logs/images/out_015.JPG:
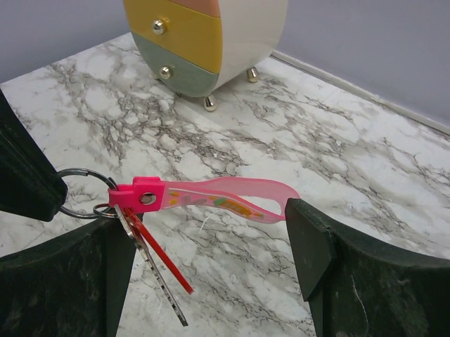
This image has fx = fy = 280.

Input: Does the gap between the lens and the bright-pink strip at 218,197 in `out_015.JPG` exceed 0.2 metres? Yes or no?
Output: no
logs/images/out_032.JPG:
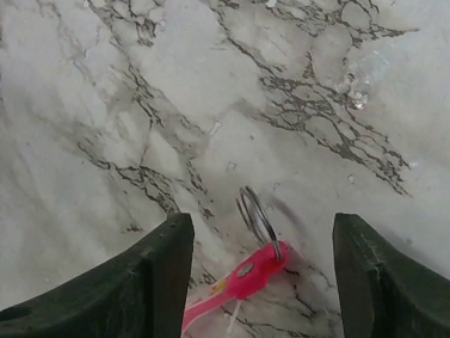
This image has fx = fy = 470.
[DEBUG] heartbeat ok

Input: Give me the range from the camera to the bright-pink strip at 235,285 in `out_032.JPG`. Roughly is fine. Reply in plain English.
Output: That's 0.18 metres.
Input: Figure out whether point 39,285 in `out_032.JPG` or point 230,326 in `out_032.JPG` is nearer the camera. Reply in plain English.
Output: Point 230,326 in `out_032.JPG` is the nearer one.
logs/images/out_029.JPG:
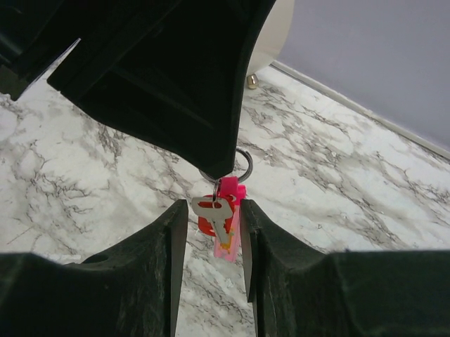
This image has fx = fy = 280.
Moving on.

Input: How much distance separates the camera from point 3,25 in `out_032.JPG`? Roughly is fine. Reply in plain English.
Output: 0.25 metres.
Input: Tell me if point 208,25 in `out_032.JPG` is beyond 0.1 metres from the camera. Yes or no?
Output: yes
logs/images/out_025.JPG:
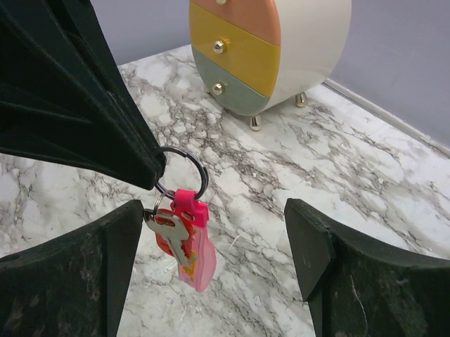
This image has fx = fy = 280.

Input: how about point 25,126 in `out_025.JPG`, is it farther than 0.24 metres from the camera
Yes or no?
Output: no
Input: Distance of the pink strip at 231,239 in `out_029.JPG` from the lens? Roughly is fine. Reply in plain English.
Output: It's 0.20 metres away.
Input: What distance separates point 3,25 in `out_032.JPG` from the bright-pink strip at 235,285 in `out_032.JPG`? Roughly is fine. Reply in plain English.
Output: 0.18 metres
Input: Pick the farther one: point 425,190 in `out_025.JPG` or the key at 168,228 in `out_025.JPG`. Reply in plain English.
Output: Point 425,190 in `out_025.JPG` is further.
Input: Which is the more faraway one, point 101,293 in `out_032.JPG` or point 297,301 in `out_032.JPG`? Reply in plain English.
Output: Point 297,301 in `out_032.JPG` is further.
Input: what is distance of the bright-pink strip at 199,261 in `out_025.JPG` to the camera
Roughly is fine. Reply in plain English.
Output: I'd say 0.16 metres.
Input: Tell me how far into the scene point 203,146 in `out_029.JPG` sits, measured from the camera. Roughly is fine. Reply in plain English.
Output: Around 0.13 metres.
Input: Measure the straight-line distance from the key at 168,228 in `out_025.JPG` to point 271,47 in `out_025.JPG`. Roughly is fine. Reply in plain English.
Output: About 0.32 metres, straight-line.
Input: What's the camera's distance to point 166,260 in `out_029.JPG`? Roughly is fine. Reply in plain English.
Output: About 0.09 metres from the camera.
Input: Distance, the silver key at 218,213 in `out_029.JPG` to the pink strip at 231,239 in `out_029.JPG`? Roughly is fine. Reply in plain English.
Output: It comes to 0.04 metres.
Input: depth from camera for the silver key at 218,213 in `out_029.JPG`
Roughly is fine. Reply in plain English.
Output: I'd estimate 0.17 metres.
